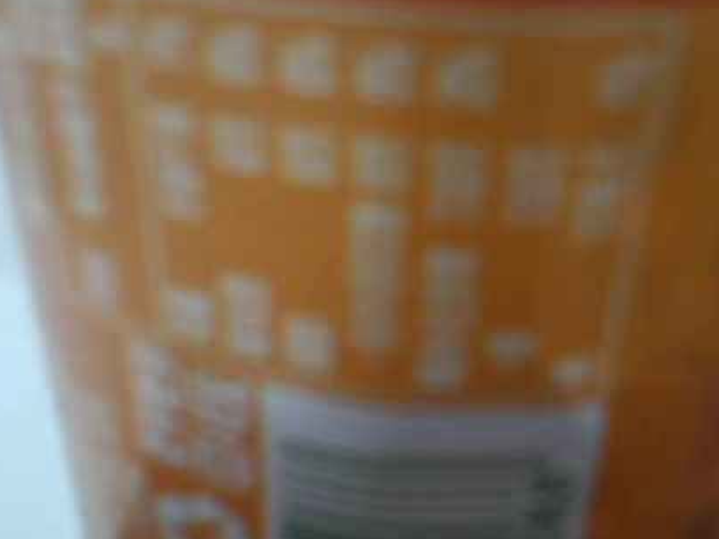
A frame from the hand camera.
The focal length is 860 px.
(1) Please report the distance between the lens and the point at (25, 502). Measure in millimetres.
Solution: approx. 229 millimetres
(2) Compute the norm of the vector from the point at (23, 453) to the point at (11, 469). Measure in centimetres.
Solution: approx. 0.6 centimetres
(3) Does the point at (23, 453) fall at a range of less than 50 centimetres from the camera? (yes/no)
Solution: yes
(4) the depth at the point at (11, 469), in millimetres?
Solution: approx. 240 millimetres
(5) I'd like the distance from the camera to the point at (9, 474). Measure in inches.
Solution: approx. 9.4 inches
